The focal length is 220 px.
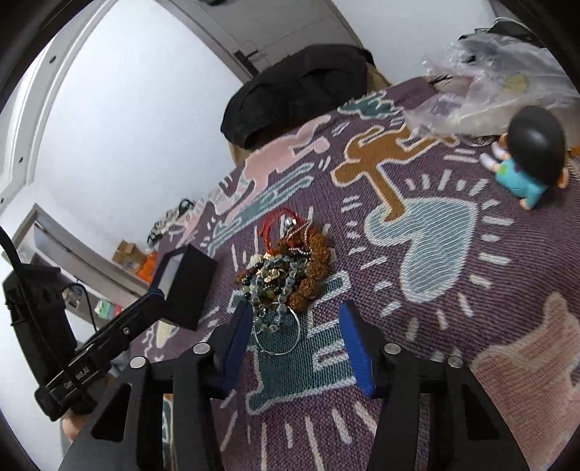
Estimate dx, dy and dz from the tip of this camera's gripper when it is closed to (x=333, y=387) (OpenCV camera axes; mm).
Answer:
(29, 69, 16)

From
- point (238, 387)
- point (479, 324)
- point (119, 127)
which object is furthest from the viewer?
point (119, 127)

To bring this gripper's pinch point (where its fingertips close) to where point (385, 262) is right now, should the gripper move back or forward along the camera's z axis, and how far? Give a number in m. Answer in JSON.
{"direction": "forward", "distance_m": 0.050}

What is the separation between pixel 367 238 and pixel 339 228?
0.037 m

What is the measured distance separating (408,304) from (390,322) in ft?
0.063

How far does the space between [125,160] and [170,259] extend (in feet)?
5.876

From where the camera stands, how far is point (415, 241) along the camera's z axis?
171 millimetres

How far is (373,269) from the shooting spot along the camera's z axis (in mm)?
183

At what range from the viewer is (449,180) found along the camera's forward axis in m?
0.177

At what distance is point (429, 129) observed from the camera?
191mm

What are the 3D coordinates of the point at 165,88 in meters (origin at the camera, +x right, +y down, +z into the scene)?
(-0.927, -1.160, 1.095)

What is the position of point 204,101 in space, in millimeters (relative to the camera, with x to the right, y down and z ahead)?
(-634, -1059, 1249)

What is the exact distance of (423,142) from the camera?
0.728ft

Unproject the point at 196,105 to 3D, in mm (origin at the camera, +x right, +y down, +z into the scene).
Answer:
(-701, -1037, 1261)

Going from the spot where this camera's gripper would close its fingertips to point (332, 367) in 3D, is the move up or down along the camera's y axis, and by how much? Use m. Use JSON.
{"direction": "down", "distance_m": 0.056}

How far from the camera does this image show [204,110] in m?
1.303

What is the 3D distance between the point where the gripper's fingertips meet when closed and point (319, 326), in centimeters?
6.5

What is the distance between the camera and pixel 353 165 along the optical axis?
0.275 metres

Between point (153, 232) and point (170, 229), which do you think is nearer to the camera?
point (170, 229)

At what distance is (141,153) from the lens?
1.414 metres

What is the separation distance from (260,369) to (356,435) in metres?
0.110

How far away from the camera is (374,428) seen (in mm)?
109

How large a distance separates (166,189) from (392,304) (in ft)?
6.711

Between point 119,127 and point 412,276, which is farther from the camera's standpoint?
point 119,127

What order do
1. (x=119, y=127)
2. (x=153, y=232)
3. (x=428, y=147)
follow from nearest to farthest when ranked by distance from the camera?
(x=428, y=147), (x=119, y=127), (x=153, y=232)

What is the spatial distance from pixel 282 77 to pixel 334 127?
30.7 centimetres
